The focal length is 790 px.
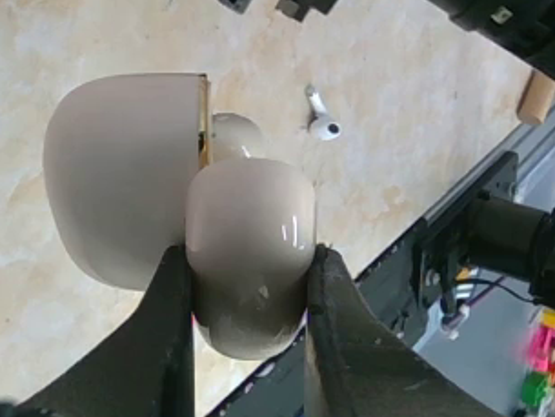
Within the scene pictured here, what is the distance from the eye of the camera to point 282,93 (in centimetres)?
40.4

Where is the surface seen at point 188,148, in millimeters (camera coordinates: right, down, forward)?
(-15, -10, 135)

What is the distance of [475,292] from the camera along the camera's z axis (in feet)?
2.477

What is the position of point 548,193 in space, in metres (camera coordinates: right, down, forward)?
(0.310, -0.018, 0.909)

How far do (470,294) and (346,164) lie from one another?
302 mm

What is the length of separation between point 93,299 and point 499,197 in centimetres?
44.7

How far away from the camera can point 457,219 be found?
0.653m

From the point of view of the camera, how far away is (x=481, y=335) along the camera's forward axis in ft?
2.719

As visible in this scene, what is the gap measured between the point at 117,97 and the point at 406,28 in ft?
1.283

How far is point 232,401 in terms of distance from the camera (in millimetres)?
451

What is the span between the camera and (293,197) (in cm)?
12.7

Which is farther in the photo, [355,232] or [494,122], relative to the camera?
[494,122]

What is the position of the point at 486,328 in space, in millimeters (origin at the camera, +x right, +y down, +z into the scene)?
(219, 125, 837)

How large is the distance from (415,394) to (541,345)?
1.028 m

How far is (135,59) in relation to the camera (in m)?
0.309

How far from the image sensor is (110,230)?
13.9 centimetres

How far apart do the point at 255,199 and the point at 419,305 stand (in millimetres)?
533

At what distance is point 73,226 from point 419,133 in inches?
17.70

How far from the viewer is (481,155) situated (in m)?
0.689
